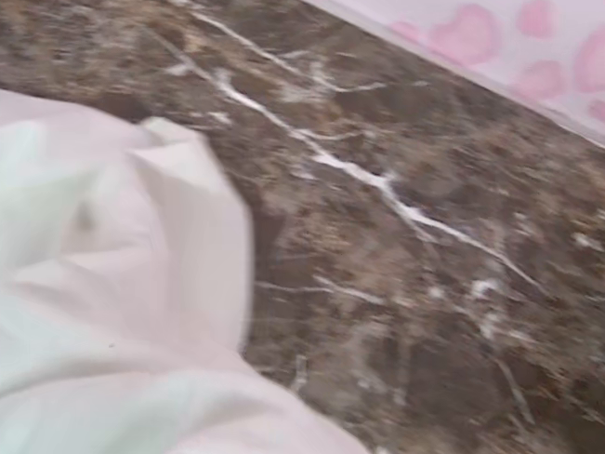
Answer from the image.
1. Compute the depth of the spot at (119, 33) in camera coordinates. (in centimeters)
about 41.8 cm
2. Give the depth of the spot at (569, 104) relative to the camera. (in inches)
about 21.2 in
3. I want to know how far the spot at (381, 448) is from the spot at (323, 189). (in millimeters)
about 158 mm
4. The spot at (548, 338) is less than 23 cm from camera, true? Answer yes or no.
no
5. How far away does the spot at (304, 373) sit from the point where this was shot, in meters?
about 0.367 m
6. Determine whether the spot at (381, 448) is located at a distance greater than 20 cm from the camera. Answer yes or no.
yes
